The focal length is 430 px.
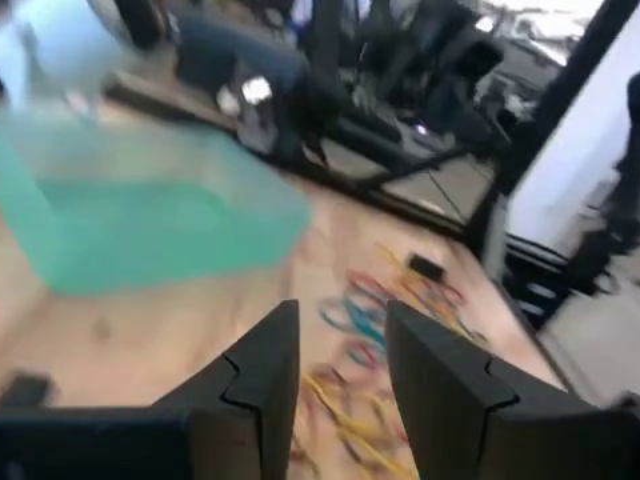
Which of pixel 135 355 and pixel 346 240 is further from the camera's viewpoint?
pixel 346 240

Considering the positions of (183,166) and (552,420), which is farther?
(183,166)

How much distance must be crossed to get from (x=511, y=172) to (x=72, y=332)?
0.604 m

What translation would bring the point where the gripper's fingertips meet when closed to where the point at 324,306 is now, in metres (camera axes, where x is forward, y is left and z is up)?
(0.219, 0.003, -0.030)

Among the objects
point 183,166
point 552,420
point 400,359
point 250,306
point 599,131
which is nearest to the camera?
point 552,420

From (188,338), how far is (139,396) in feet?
0.158

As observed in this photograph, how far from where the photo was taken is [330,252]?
39.9cm

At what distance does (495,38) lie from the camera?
0.426 m

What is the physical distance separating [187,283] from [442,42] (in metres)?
0.348

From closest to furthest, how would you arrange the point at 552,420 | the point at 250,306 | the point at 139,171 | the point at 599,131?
the point at 552,420 < the point at 250,306 < the point at 139,171 < the point at 599,131

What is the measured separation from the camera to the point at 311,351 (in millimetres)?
279

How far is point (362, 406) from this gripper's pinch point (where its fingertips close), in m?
0.172

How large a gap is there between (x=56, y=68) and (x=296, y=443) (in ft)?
1.444

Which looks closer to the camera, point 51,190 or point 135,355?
point 135,355

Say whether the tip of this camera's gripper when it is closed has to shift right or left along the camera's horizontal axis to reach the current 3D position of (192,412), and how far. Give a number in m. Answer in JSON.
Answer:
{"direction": "left", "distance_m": 0.016}

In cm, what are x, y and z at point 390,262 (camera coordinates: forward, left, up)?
(43.8, -7.0, -2.2)

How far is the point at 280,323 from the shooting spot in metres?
0.090

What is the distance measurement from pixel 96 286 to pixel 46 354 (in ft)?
0.179

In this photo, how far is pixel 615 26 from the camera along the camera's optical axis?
0.553 meters

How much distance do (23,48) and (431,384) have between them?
0.498 metres

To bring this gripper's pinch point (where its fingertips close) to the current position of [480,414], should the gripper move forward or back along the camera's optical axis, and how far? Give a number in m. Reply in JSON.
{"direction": "back", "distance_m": 0.048}

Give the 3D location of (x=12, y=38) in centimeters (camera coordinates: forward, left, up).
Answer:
(40.7, 29.9, 19.6)

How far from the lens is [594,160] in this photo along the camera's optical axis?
2380 millimetres

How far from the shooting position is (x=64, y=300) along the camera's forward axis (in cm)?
23.3

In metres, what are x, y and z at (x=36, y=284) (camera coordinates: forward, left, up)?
(0.234, 0.158, -0.025)

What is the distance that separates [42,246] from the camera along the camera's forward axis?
0.241 meters

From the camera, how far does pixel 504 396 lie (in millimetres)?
61
